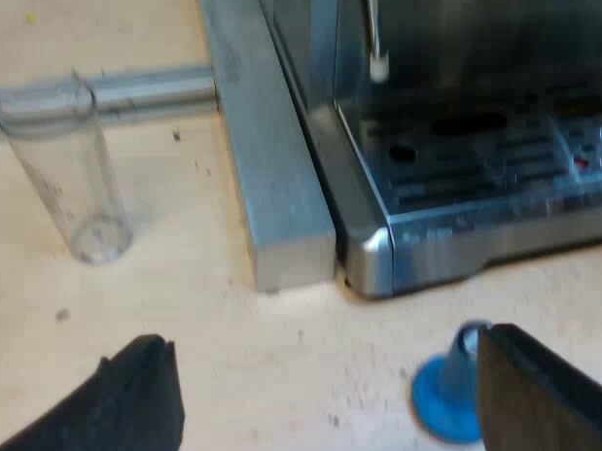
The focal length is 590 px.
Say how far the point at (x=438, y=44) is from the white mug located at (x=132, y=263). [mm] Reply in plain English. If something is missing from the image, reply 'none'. none
Is the point at (x=575, y=107) at less than 900 mm from the camera? True or false? True.
How far does the blue tamper located at (x=448, y=396) lie from the point of view of this shot? [mm] Reply in plain English. If something is missing from the image, reply 'none'. Approximately 311 mm.
I want to know how far the point at (x=286, y=256) is from the camera. [mm] Reply in plain English. It's about 355 mm away.
Along the viewing direction, how far away is the espresso machine located at (x=460, y=160)? [mm] Reply in plain English. If something is missing from the image, reply 'none'. I'd say 381 mm.
